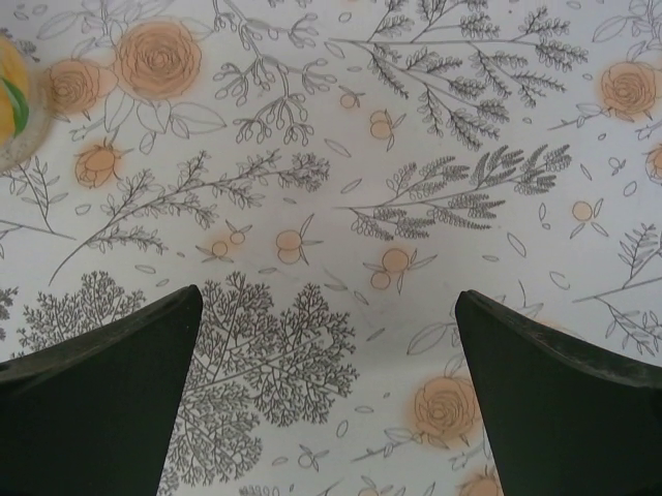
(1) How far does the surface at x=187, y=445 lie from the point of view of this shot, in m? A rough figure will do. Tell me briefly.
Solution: From where the picture was taken, the surface at x=187, y=445 is about 0.17 m away.
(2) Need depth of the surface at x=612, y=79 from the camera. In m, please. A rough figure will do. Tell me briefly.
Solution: In camera coordinates, the surface at x=612, y=79 has a depth of 0.19 m.
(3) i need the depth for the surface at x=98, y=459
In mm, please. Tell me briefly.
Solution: The depth of the surface at x=98, y=459 is 85 mm.
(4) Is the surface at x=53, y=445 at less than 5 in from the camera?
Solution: Yes
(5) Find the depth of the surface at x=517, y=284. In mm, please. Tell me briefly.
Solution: The surface at x=517, y=284 lies at roughly 181 mm from the camera.
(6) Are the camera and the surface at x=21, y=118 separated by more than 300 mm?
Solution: No
